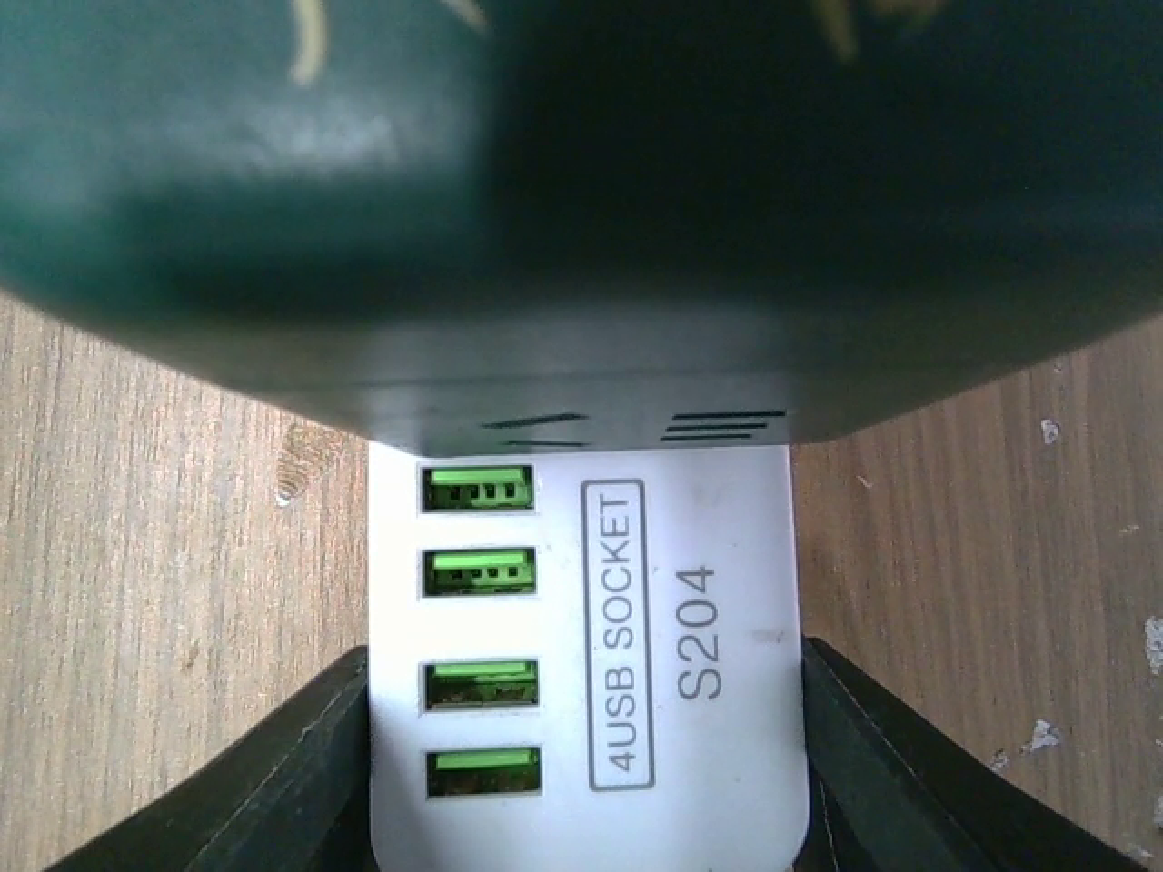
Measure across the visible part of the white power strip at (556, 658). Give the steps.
Real size ≈ 4.9 cm
Edge pixels: (371, 658), (798, 658)
Size in the image = 798 - 371 = 427 px
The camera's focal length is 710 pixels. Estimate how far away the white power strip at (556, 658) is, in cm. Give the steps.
Distance from the camera = focal length · real size / size in the image = 710 · 4.9 / 427 = 8.1 cm
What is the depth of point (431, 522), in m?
0.082
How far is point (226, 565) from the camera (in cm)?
10.5
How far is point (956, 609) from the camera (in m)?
0.114
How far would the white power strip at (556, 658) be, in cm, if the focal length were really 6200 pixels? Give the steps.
Distance from the camera = focal length · real size / size in the image = 6200 · 4.9 / 427 = 71.1 cm
